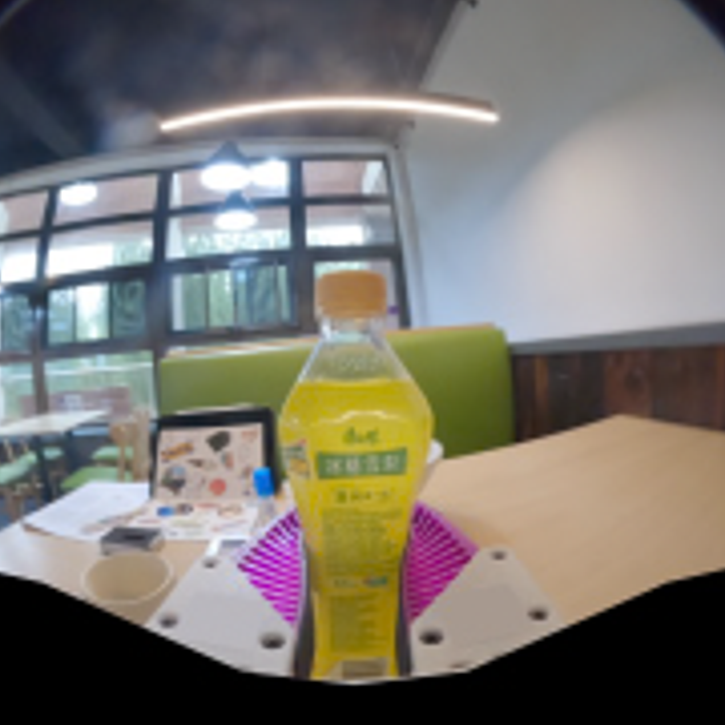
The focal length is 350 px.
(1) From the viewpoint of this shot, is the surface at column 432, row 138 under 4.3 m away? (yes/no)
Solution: yes
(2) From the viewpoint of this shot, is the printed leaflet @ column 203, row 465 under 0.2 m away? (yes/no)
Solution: no
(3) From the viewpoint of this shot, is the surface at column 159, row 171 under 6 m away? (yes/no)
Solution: yes
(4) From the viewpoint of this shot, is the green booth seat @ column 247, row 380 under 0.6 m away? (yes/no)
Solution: no
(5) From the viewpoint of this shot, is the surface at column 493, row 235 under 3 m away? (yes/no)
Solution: yes
